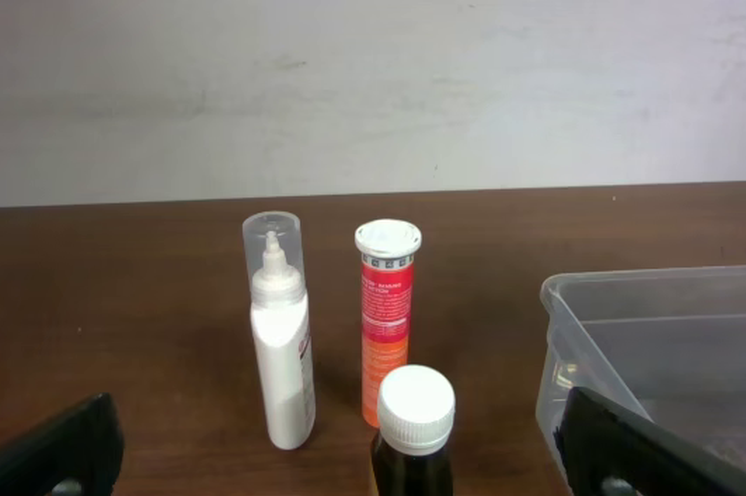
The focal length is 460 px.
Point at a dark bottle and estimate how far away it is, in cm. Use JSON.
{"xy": [417, 398], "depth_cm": 17.5}
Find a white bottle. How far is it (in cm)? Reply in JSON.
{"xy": [279, 308], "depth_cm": 24.4}
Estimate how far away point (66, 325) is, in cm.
39.9
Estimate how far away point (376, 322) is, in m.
0.253
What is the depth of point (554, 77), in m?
0.558
